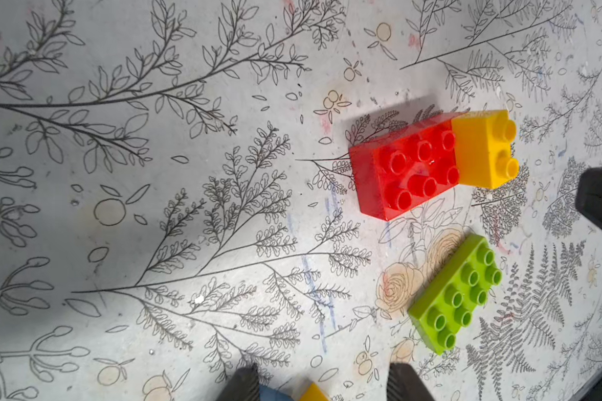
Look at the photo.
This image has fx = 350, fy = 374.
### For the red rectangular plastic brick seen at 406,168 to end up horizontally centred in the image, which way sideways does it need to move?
left

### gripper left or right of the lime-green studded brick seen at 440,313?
left

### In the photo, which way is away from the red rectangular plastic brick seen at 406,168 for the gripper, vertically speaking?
down

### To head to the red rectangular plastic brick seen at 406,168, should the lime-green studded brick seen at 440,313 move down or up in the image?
up

